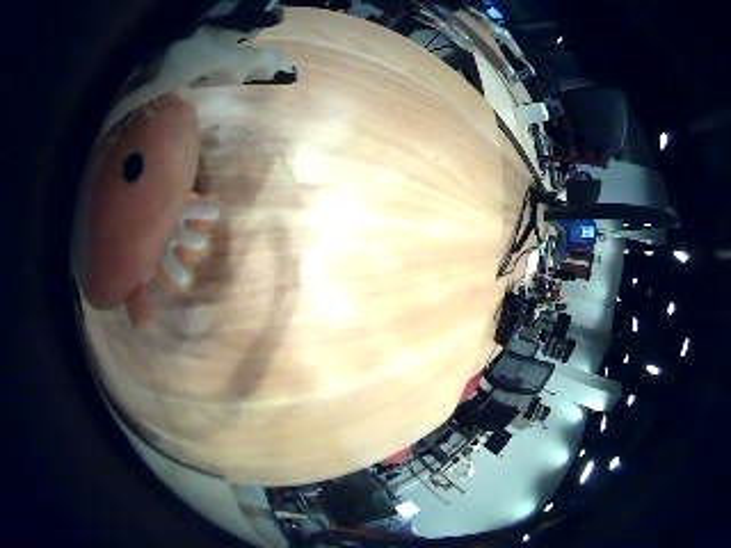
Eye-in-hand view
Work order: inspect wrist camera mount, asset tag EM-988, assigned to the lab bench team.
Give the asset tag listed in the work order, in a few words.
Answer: EM-988
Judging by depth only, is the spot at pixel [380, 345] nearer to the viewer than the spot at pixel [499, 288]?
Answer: Yes
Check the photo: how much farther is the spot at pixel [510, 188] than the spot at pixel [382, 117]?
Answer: 26.0 centimetres
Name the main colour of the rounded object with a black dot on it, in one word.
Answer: Pink
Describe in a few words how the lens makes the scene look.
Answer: Strongly curved, fisheye distortion
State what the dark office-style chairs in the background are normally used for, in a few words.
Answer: Sitting on
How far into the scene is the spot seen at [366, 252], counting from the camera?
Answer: 13.7 centimetres
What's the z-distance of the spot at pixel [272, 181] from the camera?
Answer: 9.5 centimetres
